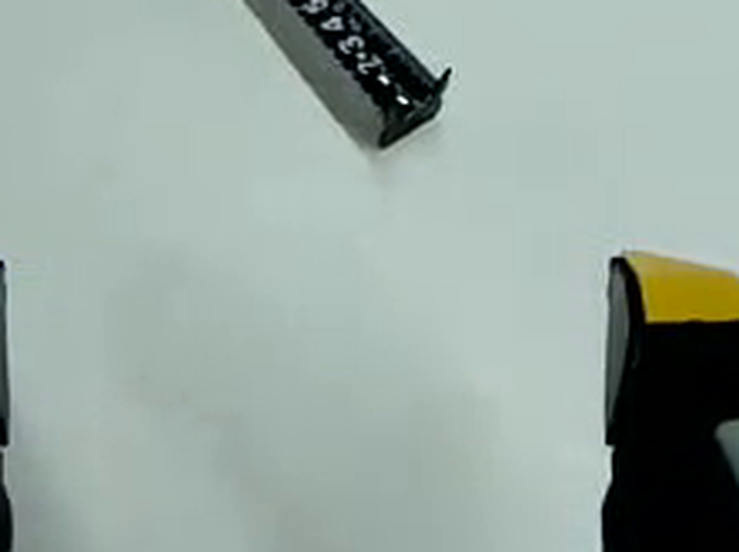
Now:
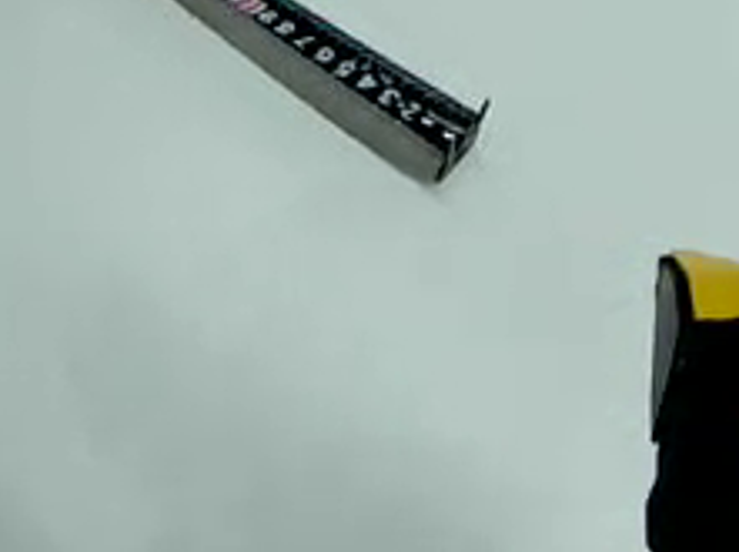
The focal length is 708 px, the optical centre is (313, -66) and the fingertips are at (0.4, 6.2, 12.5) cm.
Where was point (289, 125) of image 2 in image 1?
[249, 57]
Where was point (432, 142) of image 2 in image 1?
[380, 104]
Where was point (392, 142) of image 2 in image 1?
[344, 95]
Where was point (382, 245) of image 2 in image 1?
[300, 204]
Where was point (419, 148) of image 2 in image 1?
[367, 108]
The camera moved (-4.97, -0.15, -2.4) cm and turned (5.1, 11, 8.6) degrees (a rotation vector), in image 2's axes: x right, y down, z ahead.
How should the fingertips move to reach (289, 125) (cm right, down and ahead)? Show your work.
In image 1: (249, 57)
Lens distortion: small
With the camera's turn undone = (249, 57) rotated by (-5.1, -11, -8.6) degrees = (131, 148)
Shift in x = 131 - 289 = -158 px
Pixels from centre = 131 - 313 = -182 px
Depth = (focal length * move right - pixels from centre * move ahead) / shift = (708 * (-4.97) - (-182) * (-2.4)) / (-158) = (-3518.76 - 436.8) / (-158) = -3955.56 / (-158) = 25.0 cm
Right of the camera = (x - centre x) * depth / focal length = (289 - 313) * 25.0 / 708 = -0.8 cm
Down from the camera = (y - centre y) * depth / focal length = (125 - (-66)) * 25.0 / 708 = 6.7 cm
From the fingertips = (right, down, depth) - fingertips = (-0.8, 6.7, 25.0) - (0.4, 6.2, 12.5) = (-1.2, 0.5, 12.5) cm
Between the fingers? no
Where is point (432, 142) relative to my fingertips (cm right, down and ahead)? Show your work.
In image 1: (380, 104)
Lens distortion: small
With the camera's turn undone = (380, 104) rotated by (-5.1, -11, -8.6) degrees = (274, 170)
Shift in x = 274 - 432 = -158 px
Pixels from centre = 274 - 313 = -39 px
Depth = (focal length * move right - pixels from centre * move ahead) / shift = (708 * (-4.97) - (-39) * (-2.4)) / (-158) = (-3518.76 - 93.6) / (-158) = -3612.36 / (-158) = 22.9 cm
Right of the camera ≈ 4.0 cm
Down from the camera ≈ 7.0 cm
From the fingertips = (right, down, depth) - fingertips = (4.0, 7.0, 22.9) - (0.4, 6.2, 12.5) = (3.6, 0.8, 10.4) cm
Between the fingers? no
